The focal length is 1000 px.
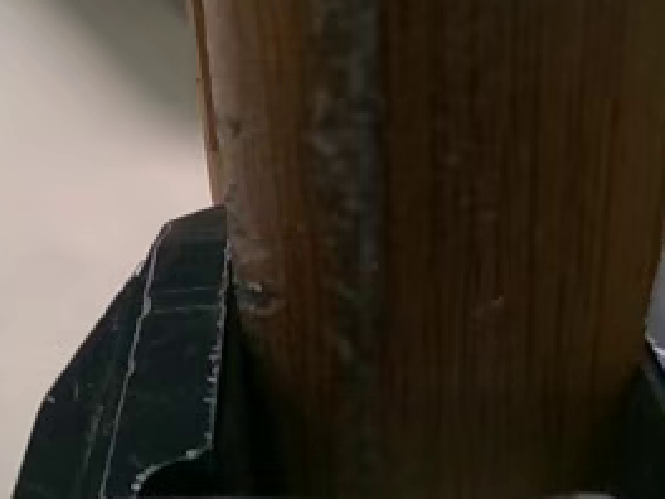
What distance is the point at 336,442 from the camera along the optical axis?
0.069m

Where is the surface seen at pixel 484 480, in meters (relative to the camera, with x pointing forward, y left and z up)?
(0.073, -0.011, -0.017)

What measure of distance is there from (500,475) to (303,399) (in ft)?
0.052

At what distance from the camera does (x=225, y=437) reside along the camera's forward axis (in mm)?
67

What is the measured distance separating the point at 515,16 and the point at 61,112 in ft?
0.700

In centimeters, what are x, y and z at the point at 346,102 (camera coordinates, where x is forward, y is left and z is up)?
(6.6, -0.1, 1.0)

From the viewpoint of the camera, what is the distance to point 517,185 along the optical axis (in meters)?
0.064

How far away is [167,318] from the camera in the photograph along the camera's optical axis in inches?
2.99

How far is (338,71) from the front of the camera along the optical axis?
0.066 metres

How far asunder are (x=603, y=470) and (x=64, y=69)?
0.232 metres

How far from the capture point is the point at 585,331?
0.223 feet

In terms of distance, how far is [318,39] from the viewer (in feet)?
0.217

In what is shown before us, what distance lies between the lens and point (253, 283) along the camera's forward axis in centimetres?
6.8

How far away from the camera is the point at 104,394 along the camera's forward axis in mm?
71

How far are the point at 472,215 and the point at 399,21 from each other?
1.4 cm

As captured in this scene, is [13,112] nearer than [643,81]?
No

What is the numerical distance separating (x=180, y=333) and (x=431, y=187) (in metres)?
0.023

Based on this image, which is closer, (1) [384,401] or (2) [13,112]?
(1) [384,401]

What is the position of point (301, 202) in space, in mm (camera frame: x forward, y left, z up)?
(64, 2, 3)
